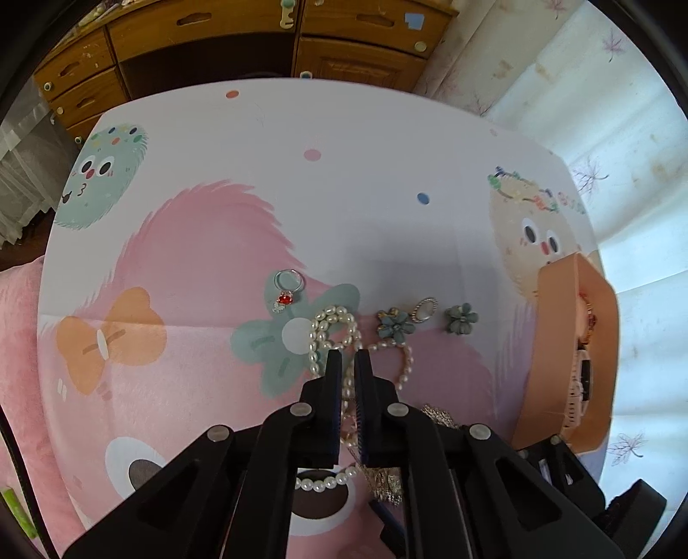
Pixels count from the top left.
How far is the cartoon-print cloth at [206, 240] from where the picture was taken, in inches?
Roughly 5.5 inches.
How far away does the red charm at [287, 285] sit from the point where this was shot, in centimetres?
Estimated at 14.3 centimetres.
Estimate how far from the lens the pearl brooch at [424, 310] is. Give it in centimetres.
Depth: 15.6 centimetres.
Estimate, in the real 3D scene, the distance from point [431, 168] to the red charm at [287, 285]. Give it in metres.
roughly 0.144 metres
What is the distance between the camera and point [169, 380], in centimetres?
That's 11.7 centimetres.
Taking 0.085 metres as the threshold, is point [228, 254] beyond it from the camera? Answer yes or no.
yes
